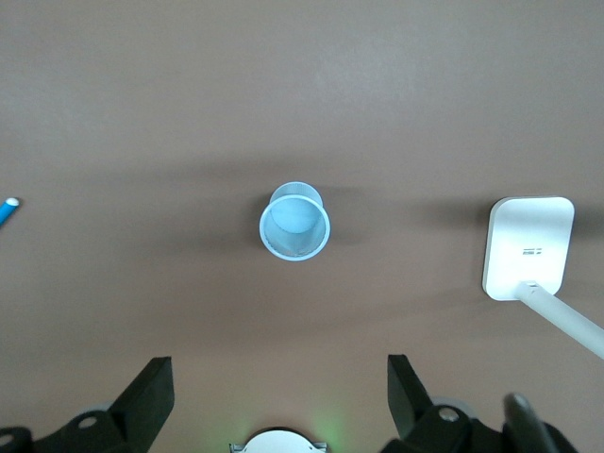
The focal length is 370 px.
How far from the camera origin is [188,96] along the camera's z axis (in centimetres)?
51.4

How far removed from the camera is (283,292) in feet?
1.98

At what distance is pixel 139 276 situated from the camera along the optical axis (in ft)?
1.96

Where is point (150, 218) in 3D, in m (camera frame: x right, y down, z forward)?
(-0.240, -0.015, 0.568)

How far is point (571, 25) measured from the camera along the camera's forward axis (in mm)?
482

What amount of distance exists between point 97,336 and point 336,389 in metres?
0.43

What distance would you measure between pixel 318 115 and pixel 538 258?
0.40 m

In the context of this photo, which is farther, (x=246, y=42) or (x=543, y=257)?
(x=543, y=257)

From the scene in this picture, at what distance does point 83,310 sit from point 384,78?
61.0 cm

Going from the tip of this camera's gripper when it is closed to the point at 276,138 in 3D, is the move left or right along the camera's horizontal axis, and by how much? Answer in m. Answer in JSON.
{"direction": "left", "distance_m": 0.029}

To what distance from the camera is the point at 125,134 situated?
53.1 cm

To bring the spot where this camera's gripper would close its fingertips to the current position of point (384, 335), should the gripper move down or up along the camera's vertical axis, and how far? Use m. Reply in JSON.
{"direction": "down", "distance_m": 0.125}

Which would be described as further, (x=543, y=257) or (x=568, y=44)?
(x=543, y=257)

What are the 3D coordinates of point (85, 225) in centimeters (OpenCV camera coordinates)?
(-34.5, -0.5, 57.2)

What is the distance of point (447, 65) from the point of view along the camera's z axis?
0.50 metres

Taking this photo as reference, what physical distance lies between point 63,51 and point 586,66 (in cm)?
71.9

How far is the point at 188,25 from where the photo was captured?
0.49 m

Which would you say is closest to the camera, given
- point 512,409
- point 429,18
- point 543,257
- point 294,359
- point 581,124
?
point 512,409

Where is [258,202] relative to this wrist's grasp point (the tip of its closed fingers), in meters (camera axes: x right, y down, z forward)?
(-0.060, -0.099, 0.395)

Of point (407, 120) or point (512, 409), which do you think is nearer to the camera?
point (512, 409)

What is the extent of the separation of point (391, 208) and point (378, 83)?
0.18 m

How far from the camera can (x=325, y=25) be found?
0.49 meters

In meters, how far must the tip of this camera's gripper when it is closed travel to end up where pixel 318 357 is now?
0.51

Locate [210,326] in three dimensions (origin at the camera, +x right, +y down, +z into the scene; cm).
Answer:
(-16.0, 16.8, 62.4)

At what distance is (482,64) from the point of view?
1.633 ft

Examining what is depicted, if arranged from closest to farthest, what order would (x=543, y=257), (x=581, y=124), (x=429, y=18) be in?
(x=429, y=18), (x=581, y=124), (x=543, y=257)

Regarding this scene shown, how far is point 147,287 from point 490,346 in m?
0.59
